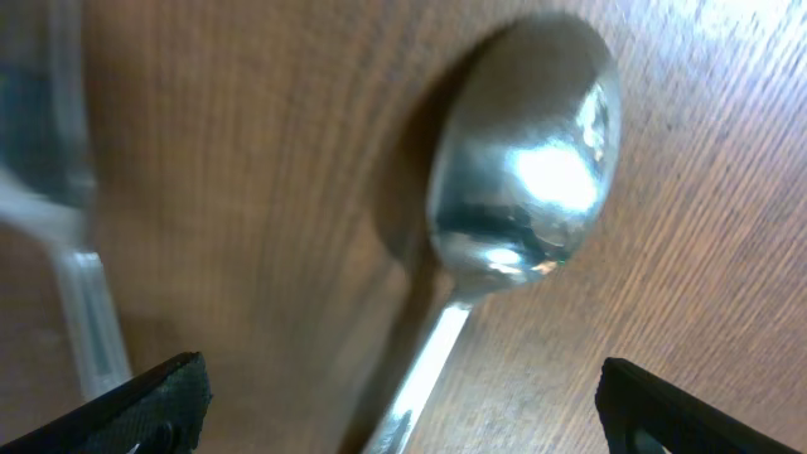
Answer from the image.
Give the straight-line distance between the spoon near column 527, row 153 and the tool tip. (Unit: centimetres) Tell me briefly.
6cm from the fingertips.
